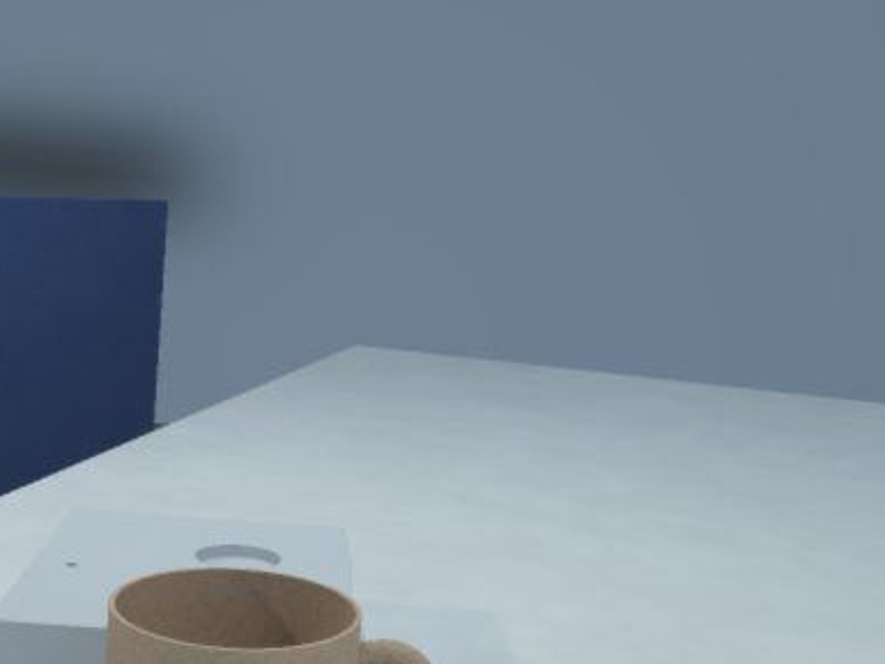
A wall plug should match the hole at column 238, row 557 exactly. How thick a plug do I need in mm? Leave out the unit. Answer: 41
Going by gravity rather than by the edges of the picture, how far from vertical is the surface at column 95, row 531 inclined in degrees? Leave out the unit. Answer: 90
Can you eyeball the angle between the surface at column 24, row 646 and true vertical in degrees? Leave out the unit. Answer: 0
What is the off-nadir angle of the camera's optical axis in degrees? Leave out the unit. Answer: 84
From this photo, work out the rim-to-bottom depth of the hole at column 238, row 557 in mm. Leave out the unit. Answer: 6
